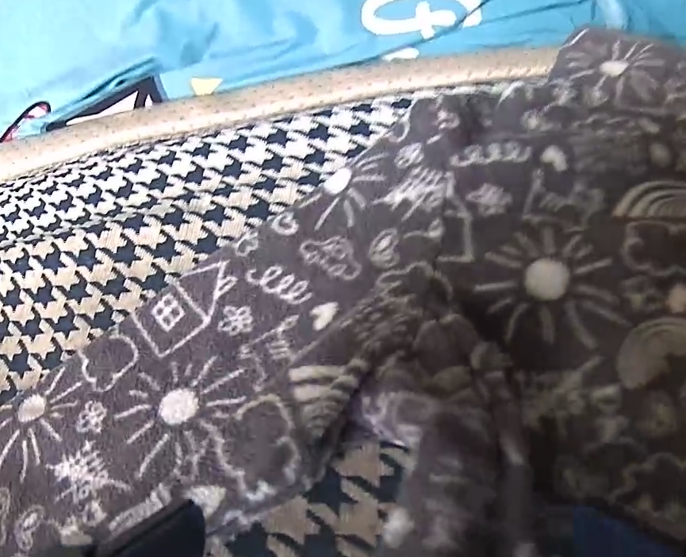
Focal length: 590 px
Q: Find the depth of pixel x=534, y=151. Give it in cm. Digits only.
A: 25.0
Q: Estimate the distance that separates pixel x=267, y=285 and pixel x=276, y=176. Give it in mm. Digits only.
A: 96
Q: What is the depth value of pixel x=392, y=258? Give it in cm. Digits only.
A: 23.5
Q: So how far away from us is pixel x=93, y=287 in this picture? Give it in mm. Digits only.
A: 297
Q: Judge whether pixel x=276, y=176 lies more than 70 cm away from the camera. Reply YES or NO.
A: NO
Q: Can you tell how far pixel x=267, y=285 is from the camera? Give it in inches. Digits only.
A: 10.0
